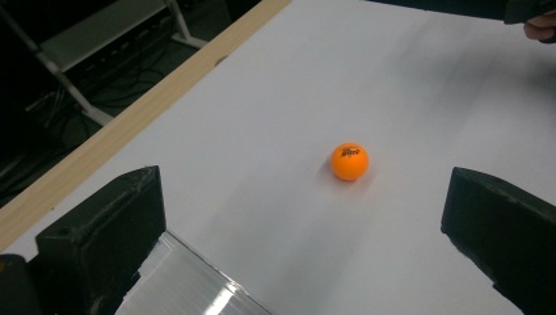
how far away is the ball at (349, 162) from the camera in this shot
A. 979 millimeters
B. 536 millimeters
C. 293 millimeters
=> C.
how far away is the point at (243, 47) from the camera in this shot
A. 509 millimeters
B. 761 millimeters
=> A.
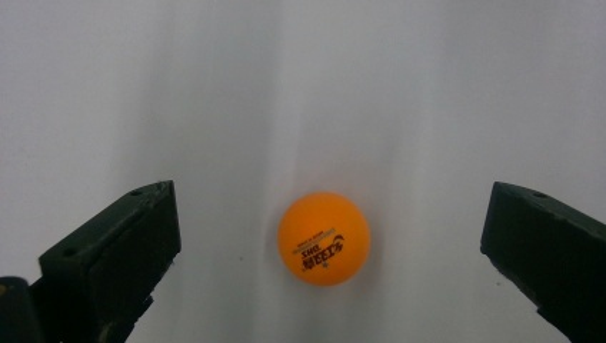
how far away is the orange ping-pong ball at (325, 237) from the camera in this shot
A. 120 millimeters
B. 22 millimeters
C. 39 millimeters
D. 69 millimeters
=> A.
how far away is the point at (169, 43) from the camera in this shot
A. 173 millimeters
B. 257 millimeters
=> A.
